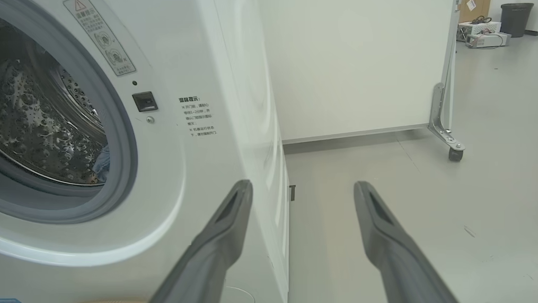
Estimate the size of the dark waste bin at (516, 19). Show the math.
Physical size ~ 27.9 cm
Endpoints: (516, 36), (517, 3)
Apparent size = sqrt((517 - 516)**2 + (36 - 3)**2) = 33 px
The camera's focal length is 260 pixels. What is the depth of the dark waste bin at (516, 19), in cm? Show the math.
Depth = focal length * physical size / apparent size = 260 * 27.9 / 33 = 219.8 cm
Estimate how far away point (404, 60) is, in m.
0.886
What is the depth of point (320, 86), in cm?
90.9
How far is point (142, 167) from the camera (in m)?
0.347
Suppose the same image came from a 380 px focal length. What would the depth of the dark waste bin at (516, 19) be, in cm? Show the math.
Depth = focal length * physical size / apparent size = 380 * 27.9 / 33 = 321.3 cm
